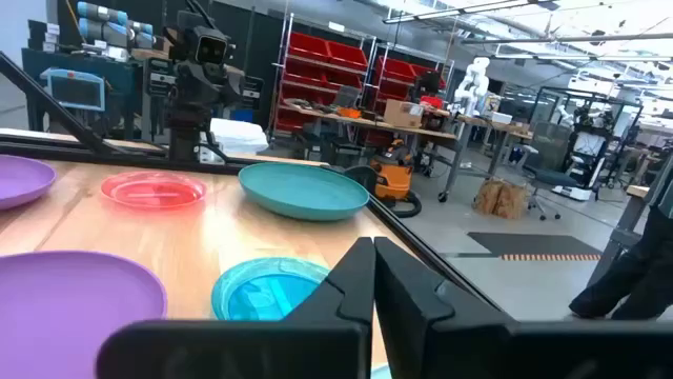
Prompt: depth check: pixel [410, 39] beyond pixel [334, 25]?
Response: Yes.

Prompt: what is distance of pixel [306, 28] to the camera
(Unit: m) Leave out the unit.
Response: 4.47

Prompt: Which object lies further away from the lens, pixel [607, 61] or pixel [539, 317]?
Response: pixel [607, 61]

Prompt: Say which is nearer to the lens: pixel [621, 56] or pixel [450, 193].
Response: pixel [450, 193]

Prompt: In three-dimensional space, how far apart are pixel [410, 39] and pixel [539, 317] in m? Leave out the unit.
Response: 4.55

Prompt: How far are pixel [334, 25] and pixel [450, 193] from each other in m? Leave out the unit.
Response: 2.70

